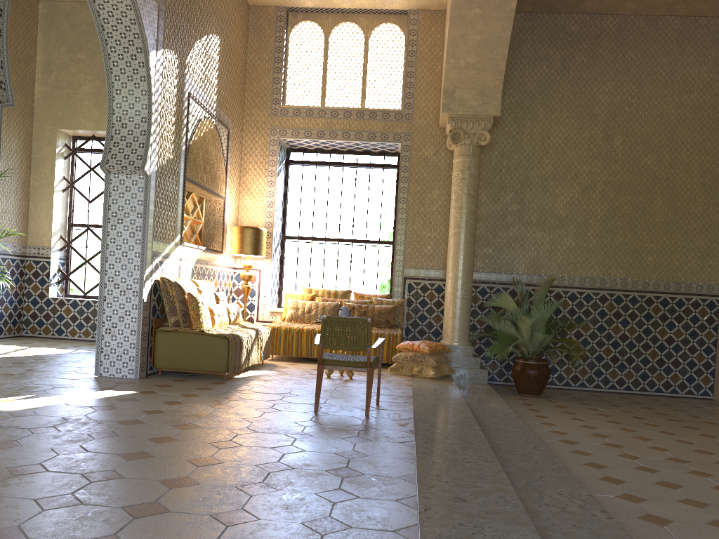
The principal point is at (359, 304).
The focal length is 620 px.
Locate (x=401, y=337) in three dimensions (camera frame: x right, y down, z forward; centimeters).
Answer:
(88, 70, 1294)

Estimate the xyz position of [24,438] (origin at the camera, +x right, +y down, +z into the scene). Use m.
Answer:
(-3.07, 1.23, 5.69)

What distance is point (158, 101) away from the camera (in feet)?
31.6

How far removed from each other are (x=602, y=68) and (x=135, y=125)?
10.1 m

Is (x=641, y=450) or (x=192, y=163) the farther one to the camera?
(x=192, y=163)

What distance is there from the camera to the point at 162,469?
5.00 m

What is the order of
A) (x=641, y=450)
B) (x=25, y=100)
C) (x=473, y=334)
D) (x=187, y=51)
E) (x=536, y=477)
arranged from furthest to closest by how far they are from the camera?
(x=25, y=100) → (x=473, y=334) → (x=187, y=51) → (x=641, y=450) → (x=536, y=477)

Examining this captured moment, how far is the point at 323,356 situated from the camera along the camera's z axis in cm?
814

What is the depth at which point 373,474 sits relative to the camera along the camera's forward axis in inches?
205

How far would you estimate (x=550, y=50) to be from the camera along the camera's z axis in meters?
13.8

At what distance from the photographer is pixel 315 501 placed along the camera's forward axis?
445 cm

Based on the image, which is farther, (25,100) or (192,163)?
(25,100)

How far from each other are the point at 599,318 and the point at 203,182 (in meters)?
8.91

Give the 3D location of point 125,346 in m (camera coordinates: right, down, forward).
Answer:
(-3.56, 0.64, 9.46)

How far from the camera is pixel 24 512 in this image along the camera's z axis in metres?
3.92

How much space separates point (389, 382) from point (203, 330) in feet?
10.7

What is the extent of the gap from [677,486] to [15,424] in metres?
6.90

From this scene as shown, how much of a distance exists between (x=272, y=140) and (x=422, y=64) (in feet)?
12.5

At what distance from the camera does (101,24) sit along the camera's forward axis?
8913mm

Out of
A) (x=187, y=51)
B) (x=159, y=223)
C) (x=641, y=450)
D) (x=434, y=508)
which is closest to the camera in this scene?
(x=434, y=508)

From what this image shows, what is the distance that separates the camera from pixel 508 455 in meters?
6.90

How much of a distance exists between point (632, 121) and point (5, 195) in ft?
46.0

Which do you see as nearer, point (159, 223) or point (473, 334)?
point (159, 223)
